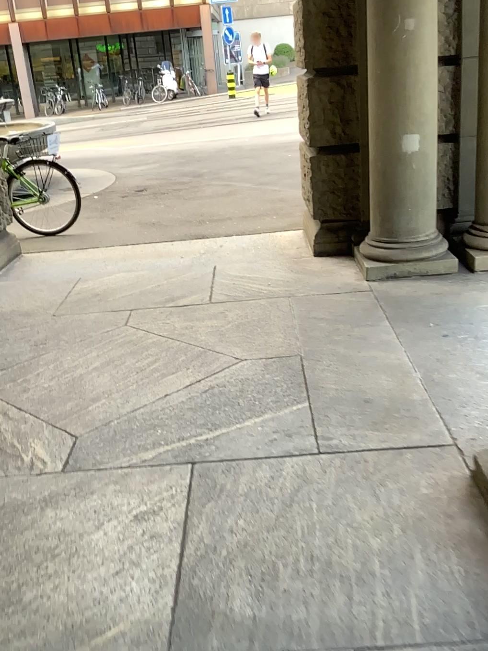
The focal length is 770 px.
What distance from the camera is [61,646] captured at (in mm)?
2036

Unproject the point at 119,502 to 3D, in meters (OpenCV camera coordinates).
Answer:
(-0.44, 0.62, 2.68)

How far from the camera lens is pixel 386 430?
9.86 feet

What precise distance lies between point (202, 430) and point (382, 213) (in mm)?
2441

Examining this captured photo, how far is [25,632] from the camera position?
6.88ft

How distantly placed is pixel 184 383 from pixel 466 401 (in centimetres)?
127

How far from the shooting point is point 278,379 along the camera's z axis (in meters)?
3.55

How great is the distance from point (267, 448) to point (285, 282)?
210 centimetres

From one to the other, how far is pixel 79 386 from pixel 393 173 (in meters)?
2.46

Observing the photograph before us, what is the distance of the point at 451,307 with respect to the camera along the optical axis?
14.0ft

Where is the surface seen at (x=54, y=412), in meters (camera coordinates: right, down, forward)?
(-0.85, 0.39, 3.43)

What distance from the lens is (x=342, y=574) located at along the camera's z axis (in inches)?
87.2

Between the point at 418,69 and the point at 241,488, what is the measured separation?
307 cm

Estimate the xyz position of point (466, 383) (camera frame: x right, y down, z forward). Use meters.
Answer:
(0.96, 0.25, 3.33)

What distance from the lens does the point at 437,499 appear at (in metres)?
2.53

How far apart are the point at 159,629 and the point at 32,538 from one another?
0.65 m

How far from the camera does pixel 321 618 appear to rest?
2053 mm

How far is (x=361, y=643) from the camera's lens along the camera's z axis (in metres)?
1.96
